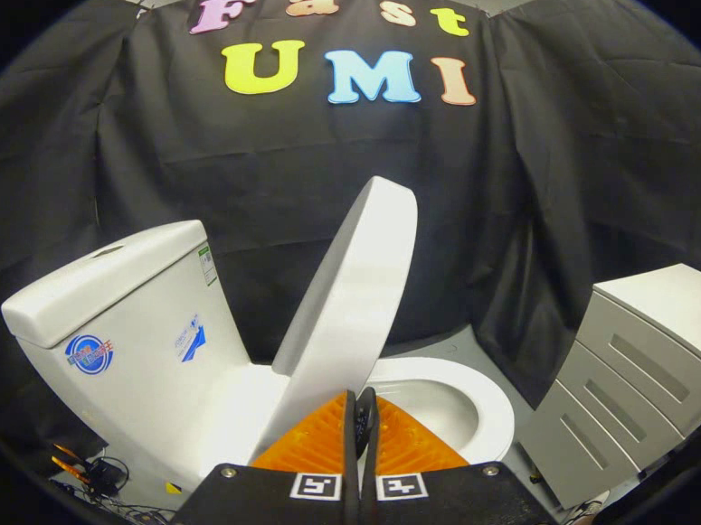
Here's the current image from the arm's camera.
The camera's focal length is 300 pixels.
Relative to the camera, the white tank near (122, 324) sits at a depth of 21.3 cm.
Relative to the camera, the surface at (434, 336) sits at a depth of 123.6 cm.
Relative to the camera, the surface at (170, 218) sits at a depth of 88.4 cm.
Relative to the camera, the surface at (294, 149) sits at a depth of 92.9 cm.
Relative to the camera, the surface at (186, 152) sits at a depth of 84.3 cm.
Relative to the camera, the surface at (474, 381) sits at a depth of 40.1 cm.
